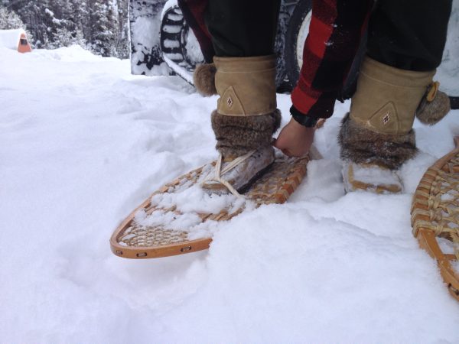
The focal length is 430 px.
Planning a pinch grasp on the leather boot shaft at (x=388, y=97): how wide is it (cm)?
17.2 centimeters.
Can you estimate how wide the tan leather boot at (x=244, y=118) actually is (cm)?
15.4 centimeters.
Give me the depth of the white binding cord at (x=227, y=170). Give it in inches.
38.4 inches.
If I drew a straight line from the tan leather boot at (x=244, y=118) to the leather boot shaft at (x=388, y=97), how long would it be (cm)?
30.9 centimeters.
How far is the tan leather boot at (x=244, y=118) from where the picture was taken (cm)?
98.9 centimeters.
